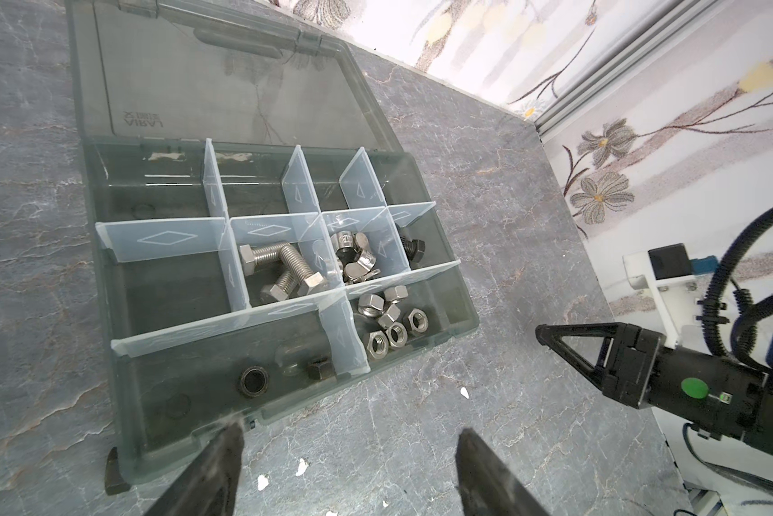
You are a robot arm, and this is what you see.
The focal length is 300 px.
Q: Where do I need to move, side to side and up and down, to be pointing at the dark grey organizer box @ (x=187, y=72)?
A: 15.6 cm to the left; 11.5 cm up
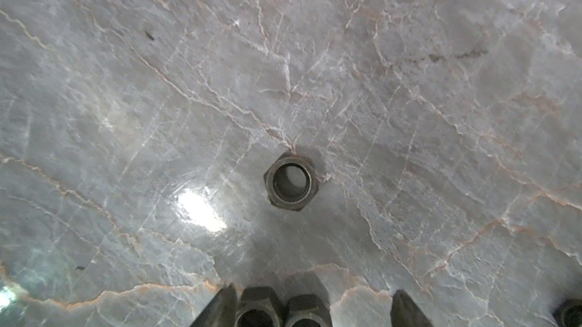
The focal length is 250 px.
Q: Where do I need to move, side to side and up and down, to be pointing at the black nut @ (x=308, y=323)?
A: 0.1 cm to the left; 2.3 cm down
